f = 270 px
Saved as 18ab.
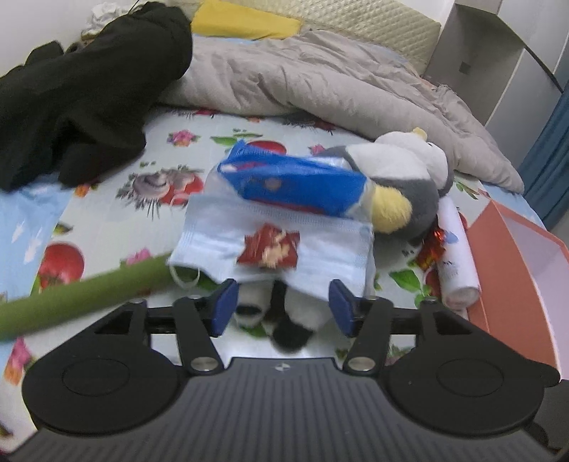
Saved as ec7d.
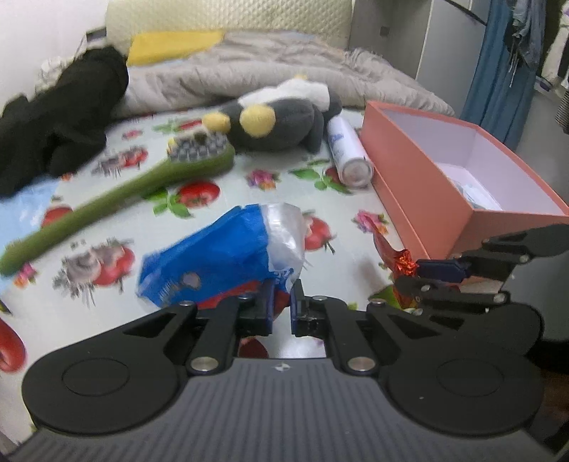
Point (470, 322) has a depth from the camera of 104 millimeters.
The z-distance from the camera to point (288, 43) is 977 millimeters.
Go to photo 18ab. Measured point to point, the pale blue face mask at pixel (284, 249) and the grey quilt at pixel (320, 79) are 470 millimeters apart.
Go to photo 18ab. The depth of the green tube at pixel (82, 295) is 188 millimeters.
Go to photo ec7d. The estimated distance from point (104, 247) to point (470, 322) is 377 millimeters.
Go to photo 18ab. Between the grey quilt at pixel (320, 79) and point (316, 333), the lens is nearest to point (316, 333).
